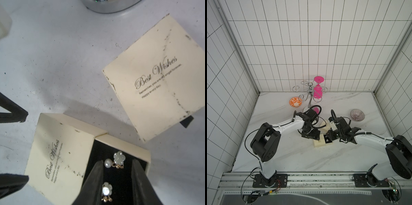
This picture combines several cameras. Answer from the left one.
<question>How far apart are the jaw tips and the sleeve located at column 58, row 156?</question>
<answer>The fingertips are 69 millimeters from the sleeve located at column 58, row 156.</answer>
